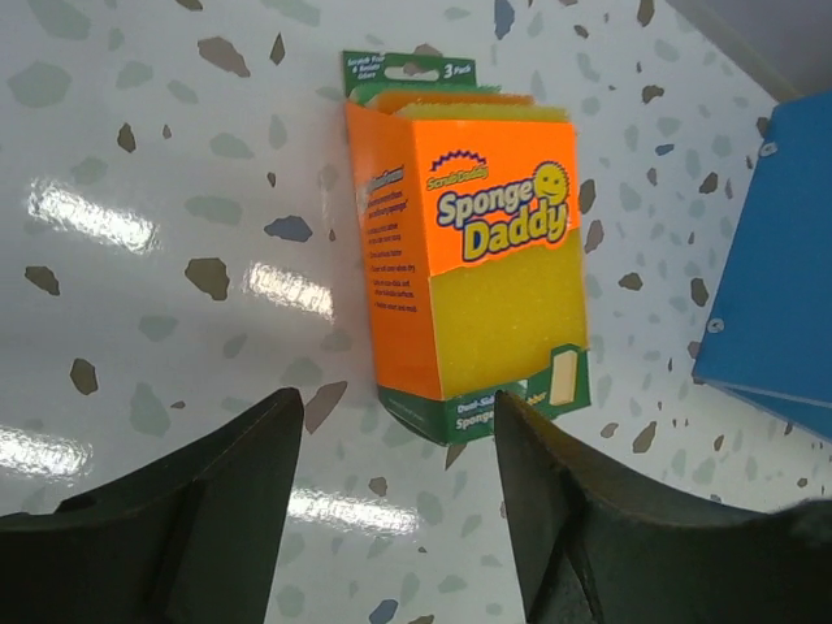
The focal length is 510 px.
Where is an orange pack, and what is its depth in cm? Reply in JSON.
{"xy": [469, 215], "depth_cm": 17.7}
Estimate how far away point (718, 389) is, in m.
0.344
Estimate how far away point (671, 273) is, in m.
0.317
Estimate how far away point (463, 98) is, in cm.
19.5
